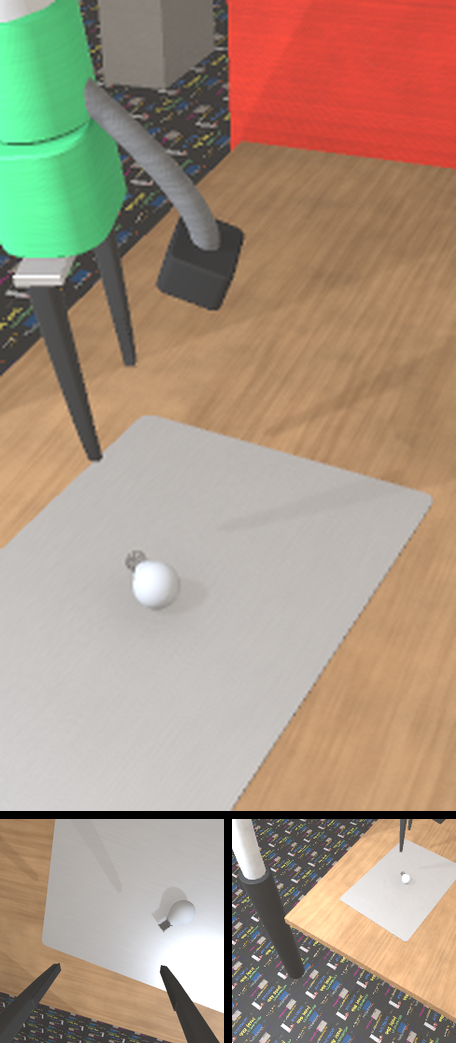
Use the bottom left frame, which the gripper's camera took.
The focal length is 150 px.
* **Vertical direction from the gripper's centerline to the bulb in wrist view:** up
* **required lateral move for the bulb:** right
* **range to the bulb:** 6 inches
